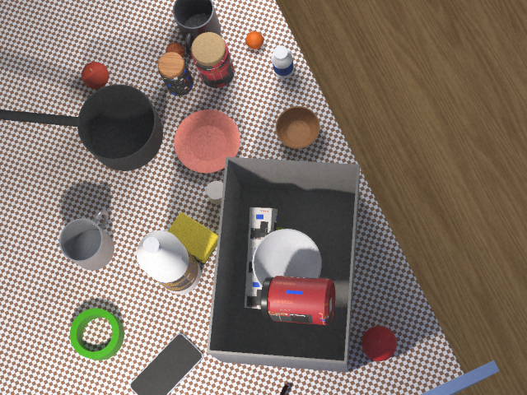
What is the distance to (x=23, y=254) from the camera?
2133mm

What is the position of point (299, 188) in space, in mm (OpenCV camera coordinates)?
(76, -20, 2082)

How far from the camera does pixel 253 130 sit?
7.068ft

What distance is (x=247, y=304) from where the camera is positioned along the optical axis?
1.978 meters

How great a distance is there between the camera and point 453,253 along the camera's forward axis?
113.01 inches

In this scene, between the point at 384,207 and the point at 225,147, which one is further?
the point at 384,207

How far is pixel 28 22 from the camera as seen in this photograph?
7.443 feet

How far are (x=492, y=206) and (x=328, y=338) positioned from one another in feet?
3.468

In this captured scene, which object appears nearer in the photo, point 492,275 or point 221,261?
point 221,261

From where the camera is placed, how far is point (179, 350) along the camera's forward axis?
2042 mm

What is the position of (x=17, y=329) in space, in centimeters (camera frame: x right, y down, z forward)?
(-52.4, 28.2, 209.3)

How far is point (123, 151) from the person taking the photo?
7.105 feet

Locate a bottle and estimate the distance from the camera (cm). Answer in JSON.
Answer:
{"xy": [282, 62], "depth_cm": 210.2}

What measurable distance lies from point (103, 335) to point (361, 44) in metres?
1.405

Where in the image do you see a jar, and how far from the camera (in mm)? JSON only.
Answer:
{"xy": [175, 73], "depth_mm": 2071}

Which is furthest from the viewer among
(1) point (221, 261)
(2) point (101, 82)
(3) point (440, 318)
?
(3) point (440, 318)

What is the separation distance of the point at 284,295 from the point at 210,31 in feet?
2.117

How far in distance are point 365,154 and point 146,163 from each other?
99.1 centimetres

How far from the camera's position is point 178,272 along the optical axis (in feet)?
6.206
